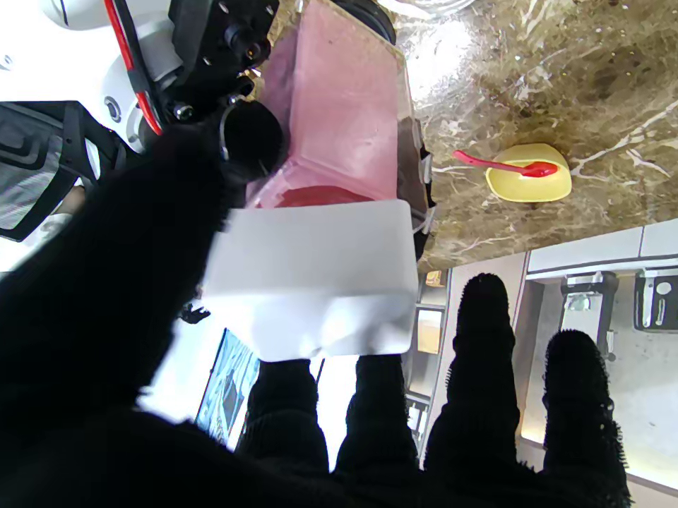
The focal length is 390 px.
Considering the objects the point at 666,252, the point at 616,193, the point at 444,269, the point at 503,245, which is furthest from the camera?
the point at 444,269

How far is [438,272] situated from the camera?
104.9 centimetres

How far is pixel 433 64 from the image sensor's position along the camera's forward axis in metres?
0.37

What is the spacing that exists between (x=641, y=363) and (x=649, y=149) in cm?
35.1

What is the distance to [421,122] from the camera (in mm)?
451

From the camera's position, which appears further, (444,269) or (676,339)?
(444,269)

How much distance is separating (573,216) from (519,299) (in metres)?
0.30

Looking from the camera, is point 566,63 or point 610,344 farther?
point 610,344

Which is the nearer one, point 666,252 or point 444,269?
point 666,252

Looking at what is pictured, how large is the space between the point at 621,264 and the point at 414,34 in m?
0.56

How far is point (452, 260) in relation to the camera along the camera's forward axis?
0.88m

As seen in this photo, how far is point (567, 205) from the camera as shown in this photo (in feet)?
1.77

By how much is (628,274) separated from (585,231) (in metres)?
0.13

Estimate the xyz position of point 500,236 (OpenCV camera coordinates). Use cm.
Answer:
(29.7, -3.2, 69.5)

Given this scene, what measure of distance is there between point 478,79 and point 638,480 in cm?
59.5

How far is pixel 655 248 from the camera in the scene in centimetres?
58.3

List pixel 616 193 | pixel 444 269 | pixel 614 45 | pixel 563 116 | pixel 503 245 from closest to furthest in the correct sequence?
pixel 614 45 < pixel 563 116 < pixel 616 193 < pixel 503 245 < pixel 444 269

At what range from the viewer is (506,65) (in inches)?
13.68

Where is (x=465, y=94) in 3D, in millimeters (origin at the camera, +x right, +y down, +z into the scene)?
(130, -164, 392)

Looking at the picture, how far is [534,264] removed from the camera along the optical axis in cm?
80.8

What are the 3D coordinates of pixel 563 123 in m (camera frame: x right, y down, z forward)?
(0.238, -0.138, 0.396)

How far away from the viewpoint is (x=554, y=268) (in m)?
0.76

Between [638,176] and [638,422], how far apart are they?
14.48 inches
